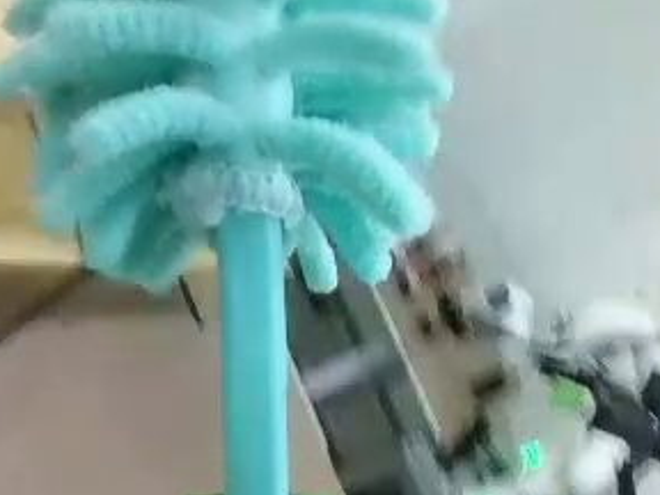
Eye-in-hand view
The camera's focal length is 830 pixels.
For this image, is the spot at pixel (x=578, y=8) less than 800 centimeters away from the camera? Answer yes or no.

yes

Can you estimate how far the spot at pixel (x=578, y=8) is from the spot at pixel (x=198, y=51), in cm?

approx. 373.8 centimeters

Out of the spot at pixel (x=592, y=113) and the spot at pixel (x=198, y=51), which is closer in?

the spot at pixel (x=198, y=51)

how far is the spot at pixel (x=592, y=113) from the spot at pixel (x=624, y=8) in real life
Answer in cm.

approx. 49.7 centimeters

